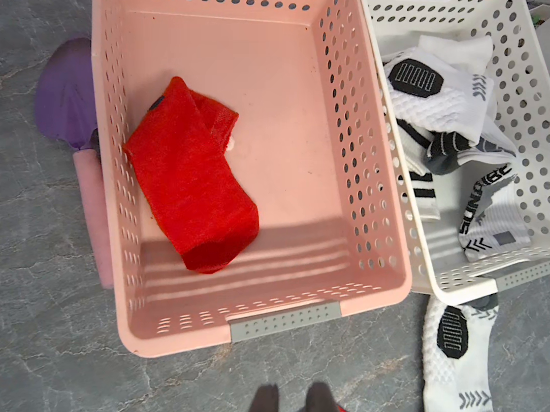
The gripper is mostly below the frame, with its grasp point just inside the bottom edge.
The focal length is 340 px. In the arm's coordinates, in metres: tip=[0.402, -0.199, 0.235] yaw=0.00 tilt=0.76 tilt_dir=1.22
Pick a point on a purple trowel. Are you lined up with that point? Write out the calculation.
Purple trowel: pixel (67, 94)
Spot straight below the gripper: (220, 345)
Error right in the image ≈ -0.123 m
Error up in the image ≈ 0.178 m
Image right, in the arm's axes = (cos(yaw), sin(yaw)) = (cos(0.00), sin(0.00)) = (1.000, 0.000)
Image up, in the arm's axes = (-sin(yaw), cos(yaw)) = (0.000, 1.000)
Move = error right × image right + error up × image up = -0.123 × (1.000, 0.000) + 0.178 × (0.000, 1.000) = (-0.123, 0.178) m
Goal = tip + move = (0.402, -0.199) + (-0.123, 0.178) = (0.279, -0.021) m
Length of the move = √((-0.123)² + 0.178²) = 0.216 m
Lined up (within 0.02 m)? 0.216 ≥ 0.02, so no
